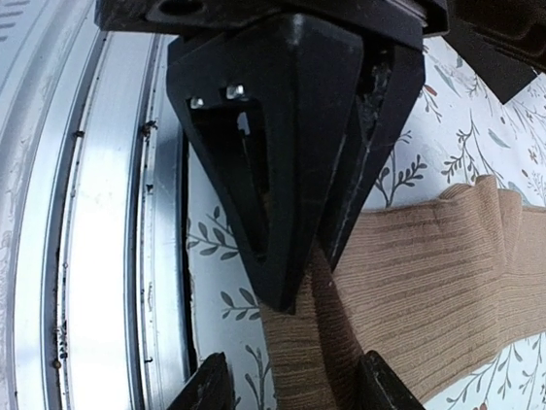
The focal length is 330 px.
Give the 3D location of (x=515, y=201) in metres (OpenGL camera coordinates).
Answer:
(0.149, 0.001, -0.167)

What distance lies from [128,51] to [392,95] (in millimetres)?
126

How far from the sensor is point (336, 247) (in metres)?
0.09

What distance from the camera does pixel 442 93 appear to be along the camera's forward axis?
0.657 ft

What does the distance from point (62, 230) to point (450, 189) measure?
0.582ft

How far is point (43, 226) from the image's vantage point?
3.83 inches

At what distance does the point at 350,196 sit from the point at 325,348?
43 millimetres

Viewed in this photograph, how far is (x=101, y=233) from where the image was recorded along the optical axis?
104 millimetres

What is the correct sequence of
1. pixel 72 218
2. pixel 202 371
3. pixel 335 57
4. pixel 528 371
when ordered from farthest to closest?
pixel 528 371
pixel 72 218
pixel 202 371
pixel 335 57

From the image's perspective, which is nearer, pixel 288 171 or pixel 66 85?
pixel 288 171

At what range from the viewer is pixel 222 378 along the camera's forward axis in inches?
3.49

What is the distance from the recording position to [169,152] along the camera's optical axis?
124 millimetres

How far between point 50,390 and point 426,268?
0.493 ft

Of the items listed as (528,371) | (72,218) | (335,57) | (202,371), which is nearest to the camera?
(335,57)

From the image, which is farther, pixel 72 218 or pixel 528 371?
pixel 528 371

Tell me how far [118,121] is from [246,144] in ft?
0.20

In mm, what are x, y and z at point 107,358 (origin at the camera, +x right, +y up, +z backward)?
(-53, -49, -89)

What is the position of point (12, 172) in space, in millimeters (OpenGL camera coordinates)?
(-99, 12, -99)

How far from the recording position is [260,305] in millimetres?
103

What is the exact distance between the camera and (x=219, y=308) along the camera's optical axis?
10.6 cm

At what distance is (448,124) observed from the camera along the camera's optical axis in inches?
7.36

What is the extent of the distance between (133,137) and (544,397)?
0.846 ft

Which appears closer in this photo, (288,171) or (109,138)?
(288,171)
